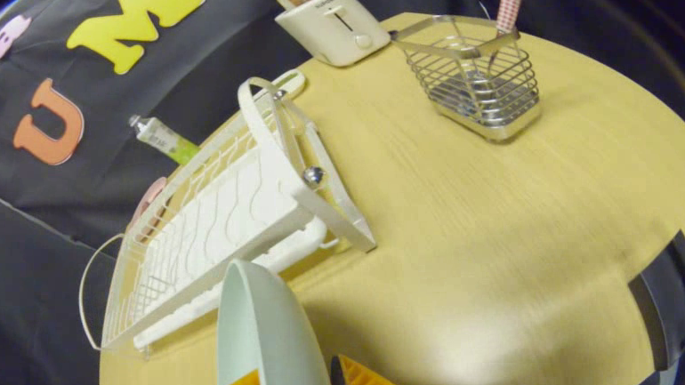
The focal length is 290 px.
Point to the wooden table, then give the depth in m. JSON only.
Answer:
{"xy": [491, 260], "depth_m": 0.154}

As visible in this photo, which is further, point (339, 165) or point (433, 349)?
point (339, 165)

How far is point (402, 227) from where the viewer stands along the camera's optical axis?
20.8 centimetres

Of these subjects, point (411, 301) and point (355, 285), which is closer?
point (411, 301)

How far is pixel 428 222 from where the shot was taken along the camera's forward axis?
199mm

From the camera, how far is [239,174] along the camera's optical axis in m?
0.409

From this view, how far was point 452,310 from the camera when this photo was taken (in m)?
0.146

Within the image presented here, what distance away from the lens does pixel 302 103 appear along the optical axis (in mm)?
477

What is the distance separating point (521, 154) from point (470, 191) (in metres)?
0.061

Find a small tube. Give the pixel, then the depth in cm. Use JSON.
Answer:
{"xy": [165, 139], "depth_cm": 50.7}

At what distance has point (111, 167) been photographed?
723 mm

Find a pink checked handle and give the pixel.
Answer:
(508,0)

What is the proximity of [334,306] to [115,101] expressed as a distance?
0.879 meters

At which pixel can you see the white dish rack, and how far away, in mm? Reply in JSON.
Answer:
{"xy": [229, 214], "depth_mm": 351}

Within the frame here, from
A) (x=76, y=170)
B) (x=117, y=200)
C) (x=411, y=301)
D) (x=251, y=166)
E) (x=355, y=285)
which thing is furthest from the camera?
(x=117, y=200)

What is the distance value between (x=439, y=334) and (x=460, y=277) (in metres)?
0.042

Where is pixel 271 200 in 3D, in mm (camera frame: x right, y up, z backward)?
(-78, -9, -315)

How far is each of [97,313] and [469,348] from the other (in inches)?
46.21

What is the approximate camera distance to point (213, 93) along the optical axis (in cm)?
70.5

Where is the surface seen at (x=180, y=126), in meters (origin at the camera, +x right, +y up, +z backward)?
(-0.464, 0.250, -0.735)

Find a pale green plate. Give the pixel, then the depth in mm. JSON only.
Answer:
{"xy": [277, 365], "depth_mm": 73}

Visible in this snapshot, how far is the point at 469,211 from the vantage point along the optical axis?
0.611 ft

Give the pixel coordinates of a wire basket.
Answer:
(478, 83)
